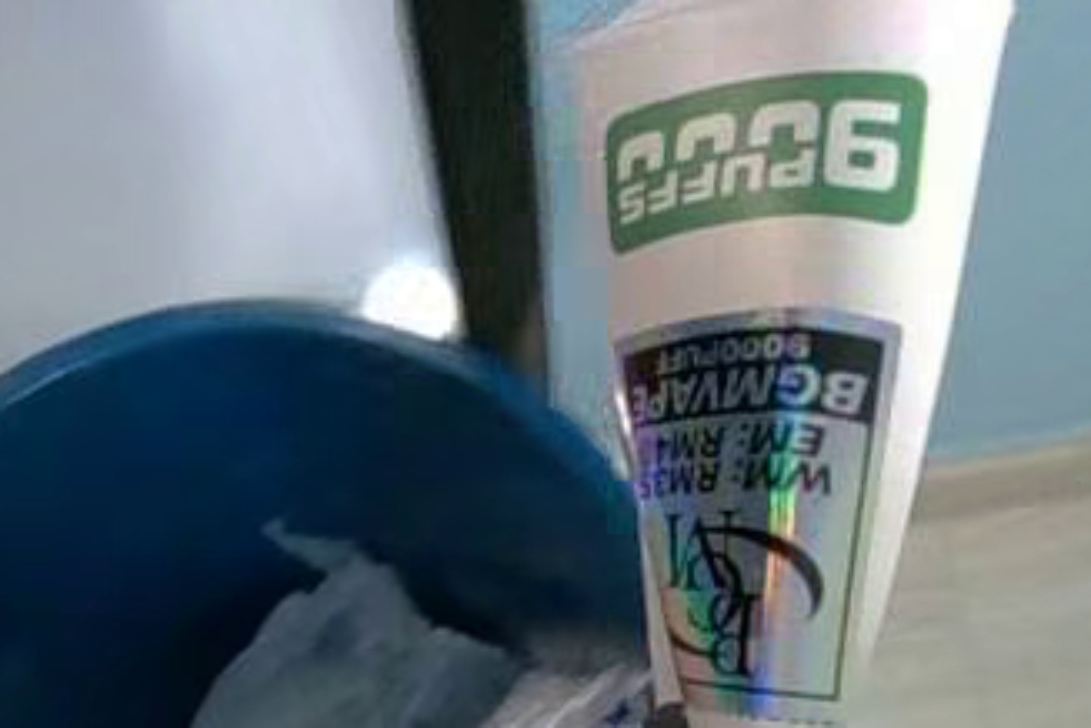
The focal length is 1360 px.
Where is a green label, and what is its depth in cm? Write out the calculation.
Location: (782, 145)
Edges: (608, 172), (920, 141)
Size in the image = sqrt((920 - 608)^2 + (172 - 141)^2) = 314 px
Actual size ≈ 1.6 cm
Depth = focal length * actual size / size in the image = 1360 * 1.6 / 314 = 6.9 cm
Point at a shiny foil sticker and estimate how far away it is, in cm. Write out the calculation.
Location: (759, 405)
Edges: (707, 705), (763, 312)
Size in the image = sqrt((763 - 707)^2 + (705 - 312)^2) = 397 px
Actual size ≈ 2.1 cm
Depth = focal length * actual size / size in the image = 1360 * 2.1 / 397 = 7.2 cm
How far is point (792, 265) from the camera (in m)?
0.07
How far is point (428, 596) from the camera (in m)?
0.62
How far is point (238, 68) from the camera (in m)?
0.86
